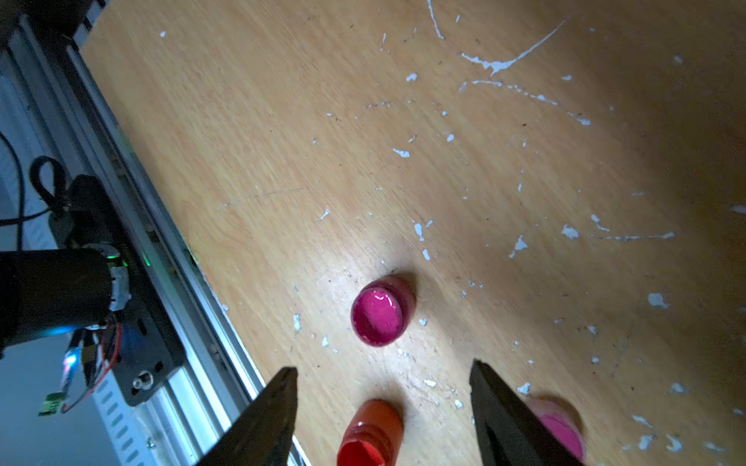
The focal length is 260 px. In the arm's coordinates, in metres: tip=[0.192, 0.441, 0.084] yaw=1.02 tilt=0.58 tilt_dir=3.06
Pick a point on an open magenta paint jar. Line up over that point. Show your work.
Open magenta paint jar: pixel (377, 313)
Where the gripper would land: (403, 336)
Error right in the image: about -0.014 m
Error up in the image: about 0.011 m
Image right, in the arm's axes = (cos(yaw), sin(yaw)) = (cos(1.02), sin(1.02)) = (0.523, 0.852)
Image up, in the arm's axes = (-sin(yaw), cos(yaw)) = (-0.852, 0.523)
Move = error right * image right + error up * image up = -0.014 * (0.523, 0.852) + 0.011 * (-0.852, 0.523) = (-0.017, -0.006) m
Target = tip + move = (0.192, 0.441) + (-0.017, -0.006) = (0.175, 0.435) m
Length of the move = sqrt((-0.017)^2 + (-0.006)^2) = 0.018 m
Already lined up (within 0.02 m)? 0.018 < 0.02, so yes
